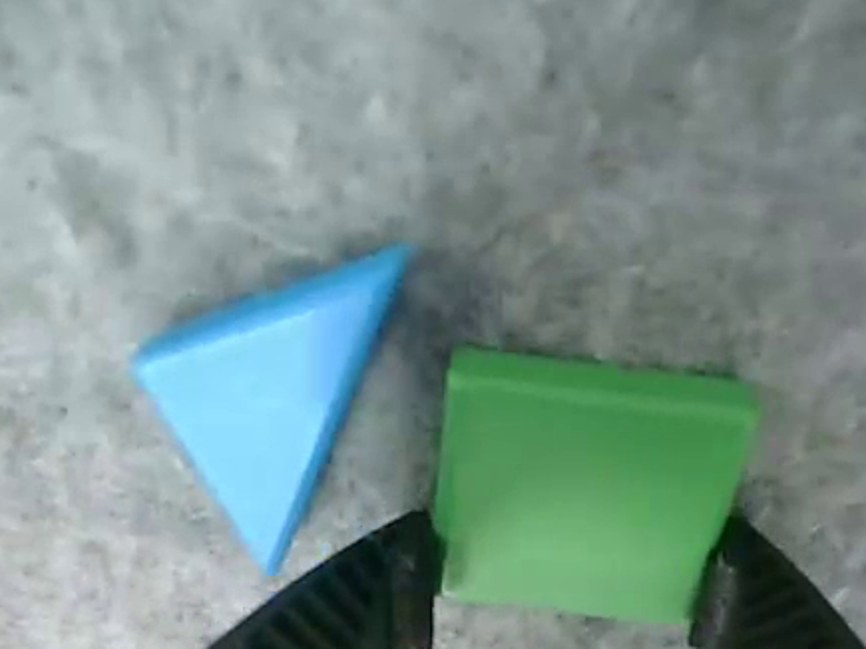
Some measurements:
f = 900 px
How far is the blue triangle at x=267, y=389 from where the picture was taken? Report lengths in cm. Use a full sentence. In this image, the depth of the blue triangle at x=267, y=389 is roughly 10.2 cm.
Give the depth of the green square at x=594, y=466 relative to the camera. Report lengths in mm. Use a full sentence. In this image, the depth of the green square at x=594, y=466 is roughly 103 mm.
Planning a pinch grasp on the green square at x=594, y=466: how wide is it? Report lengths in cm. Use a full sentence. The green square at x=594, y=466 measures 3.5 cm across.
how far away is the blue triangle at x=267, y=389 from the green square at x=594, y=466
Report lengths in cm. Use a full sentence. The direct distance between the green square at x=594, y=466 and the blue triangle at x=267, y=389 works out to 3.8 cm.
